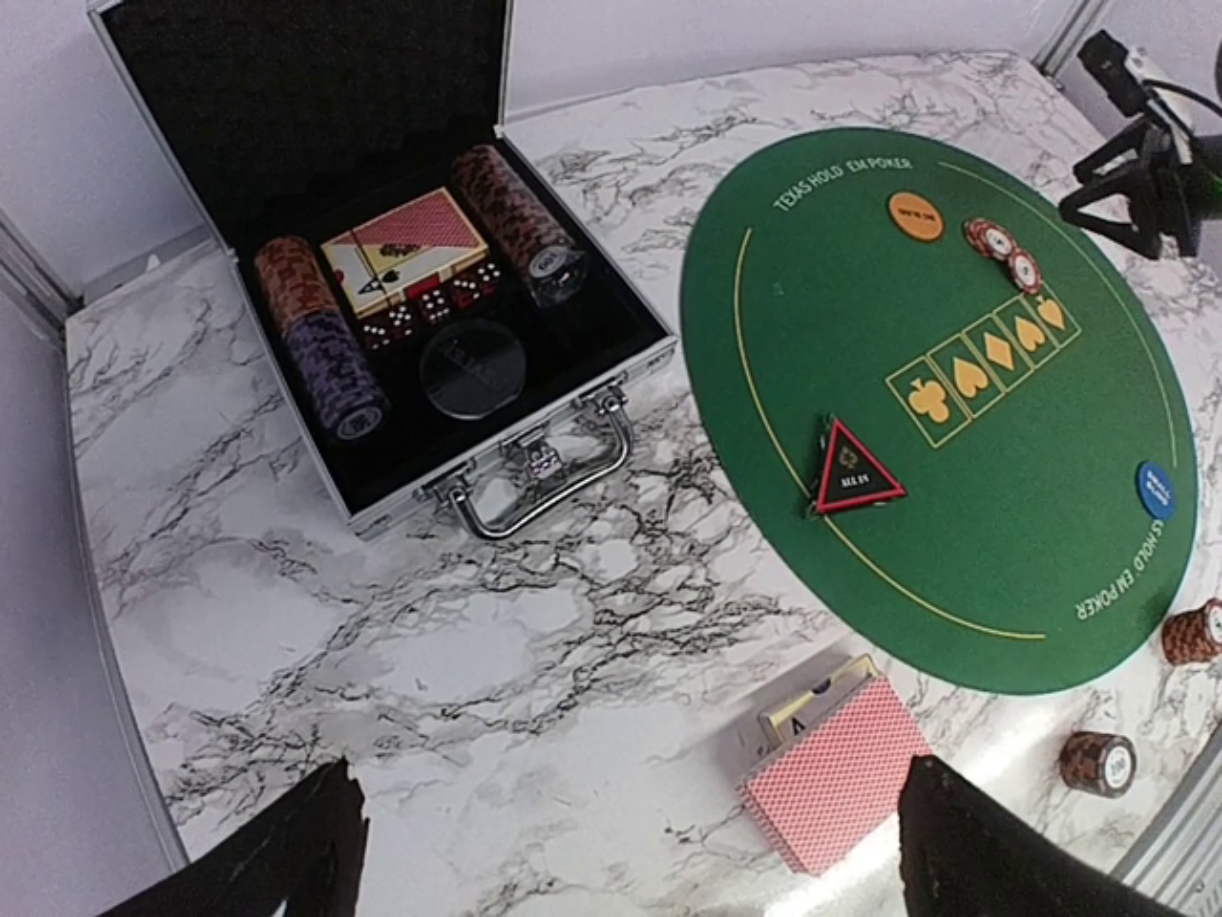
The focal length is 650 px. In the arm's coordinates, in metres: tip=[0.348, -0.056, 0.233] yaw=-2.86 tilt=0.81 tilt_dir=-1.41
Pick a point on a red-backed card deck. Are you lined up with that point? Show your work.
Red-backed card deck: at (829, 788)
Spot straight below the gripper: (576, 741)
Error right in the picture ~ 0.119 m
Error up in the picture ~ -0.027 m
Picture right, in the arm's axes = (cos(yaw), sin(yaw)) = (cos(-2.86), sin(-2.86)) = (-0.961, -0.278)
Picture up, in the arm's axes = (-sin(yaw), cos(yaw)) = (0.278, -0.961)
Move = error right * picture right + error up * picture up = 0.119 * (-0.961, -0.278) + (-0.027) * (0.278, -0.961) = (-0.122, -0.007) m
New position = tip + move = (0.348, -0.056) + (-0.122, -0.007) = (0.226, -0.063) m
Distance to move = sqrt((-0.122)**2 + (-0.007)**2) = 0.122 m
Lined up (within 0.02 m)? 0.122 >= 0.02, so no
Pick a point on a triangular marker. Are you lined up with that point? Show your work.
Triangular marker: at (854, 478)
Spot straight below the gripper: (576, 741)
Error right in the picture ~ 0.159 m
Error up in the picture ~ 0.140 m
Picture right, in the arm's axes = (cos(yaw), sin(yaw)) = (cos(-2.86), sin(-2.86)) = (-0.961, -0.278)
Picture up, in the arm's axes = (-sin(yaw), cos(yaw)) = (0.278, -0.961)
Move = error right * picture right + error up * picture up = 0.159 * (-0.961, -0.278) + 0.140 * (0.278, -0.961) = (-0.114, -0.179) m
New position = tip + move = (0.348, -0.056) + (-0.114, -0.179) = (0.234, -0.235) m
Distance to move = sqrt((-0.114)**2 + (-0.179)**2) = 0.212 m
Lined up (within 0.02 m)? 0.212 >= 0.02, so no
